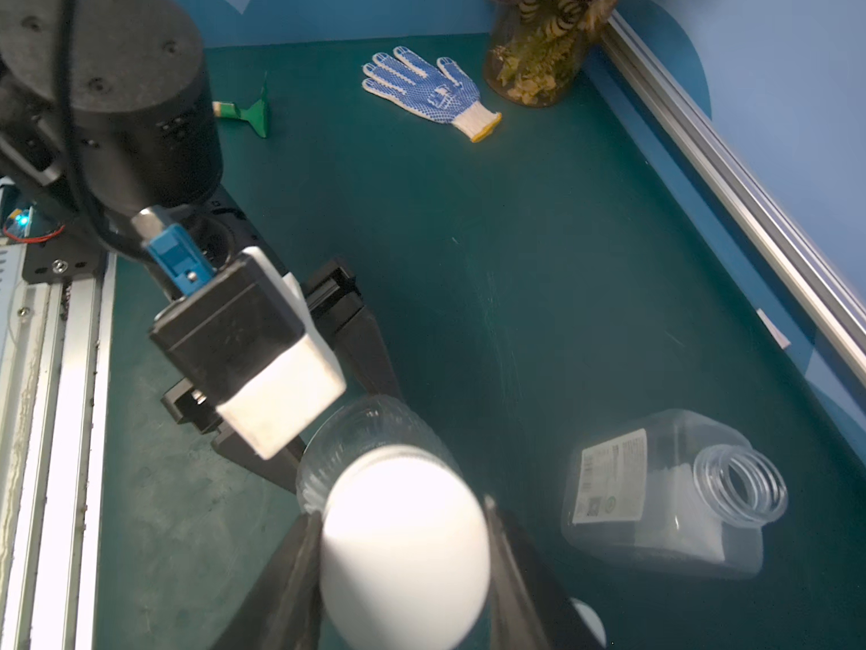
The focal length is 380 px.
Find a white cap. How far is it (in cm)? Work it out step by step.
Pixel: (403, 531)
Edges: (321, 554), (489, 557)
Size in pixels = √((489 - 321)² + (557 - 554)²) = 168 px
Physical size ≈ 3.7 cm
Depth = focal length × physical size / size in pixels = 380 × 3.7 / 168 = 8.4 cm
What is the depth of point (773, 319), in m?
0.467
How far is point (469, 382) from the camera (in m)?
0.395
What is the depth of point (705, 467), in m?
0.225
